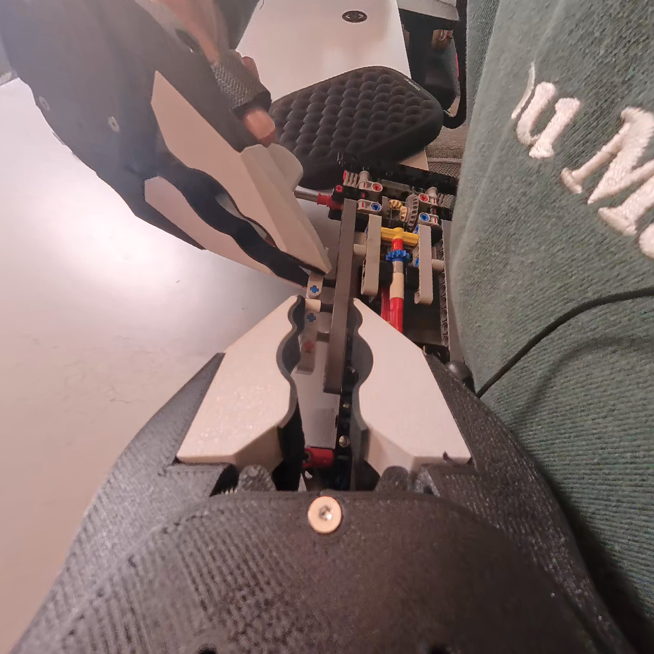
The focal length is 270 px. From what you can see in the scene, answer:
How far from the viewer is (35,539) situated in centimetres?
15.0

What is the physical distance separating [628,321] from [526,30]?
0.088m

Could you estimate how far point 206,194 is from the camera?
0.147m

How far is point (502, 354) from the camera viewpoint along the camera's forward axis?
0.329 feet

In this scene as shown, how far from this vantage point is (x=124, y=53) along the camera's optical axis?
103 mm

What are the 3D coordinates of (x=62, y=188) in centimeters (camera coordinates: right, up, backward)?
(-24.5, 12.8, -25.5)

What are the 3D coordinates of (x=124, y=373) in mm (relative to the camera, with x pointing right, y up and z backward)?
(-138, -32, -187)

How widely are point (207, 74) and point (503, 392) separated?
160 mm

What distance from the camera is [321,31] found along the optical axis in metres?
0.371

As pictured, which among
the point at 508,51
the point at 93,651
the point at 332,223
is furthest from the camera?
the point at 332,223

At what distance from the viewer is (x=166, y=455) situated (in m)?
0.064

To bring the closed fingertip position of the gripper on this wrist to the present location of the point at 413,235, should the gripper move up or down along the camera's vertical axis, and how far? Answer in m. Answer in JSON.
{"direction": "up", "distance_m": 0.042}

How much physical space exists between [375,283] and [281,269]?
0.171ft

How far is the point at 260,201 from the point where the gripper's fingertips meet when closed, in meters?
0.059

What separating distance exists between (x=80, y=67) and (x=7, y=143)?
29.1 centimetres

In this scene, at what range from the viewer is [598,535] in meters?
0.071

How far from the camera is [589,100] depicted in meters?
0.064

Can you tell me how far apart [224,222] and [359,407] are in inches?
4.90

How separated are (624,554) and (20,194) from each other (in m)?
0.435

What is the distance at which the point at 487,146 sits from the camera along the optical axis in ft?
0.337

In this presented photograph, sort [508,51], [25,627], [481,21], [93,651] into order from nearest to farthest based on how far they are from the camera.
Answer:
[93,651]
[508,51]
[481,21]
[25,627]

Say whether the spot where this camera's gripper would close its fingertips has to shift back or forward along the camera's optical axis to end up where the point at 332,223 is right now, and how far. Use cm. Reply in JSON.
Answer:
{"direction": "forward", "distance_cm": 9.0}

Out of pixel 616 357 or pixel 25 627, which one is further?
pixel 25 627

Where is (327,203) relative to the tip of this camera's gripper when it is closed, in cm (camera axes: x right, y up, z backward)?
(0.0, 6.6, -2.6)

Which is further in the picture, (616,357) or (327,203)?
(327,203)

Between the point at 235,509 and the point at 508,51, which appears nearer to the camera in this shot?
the point at 235,509

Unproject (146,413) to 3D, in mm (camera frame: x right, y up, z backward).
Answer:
(-116, -56, -177)
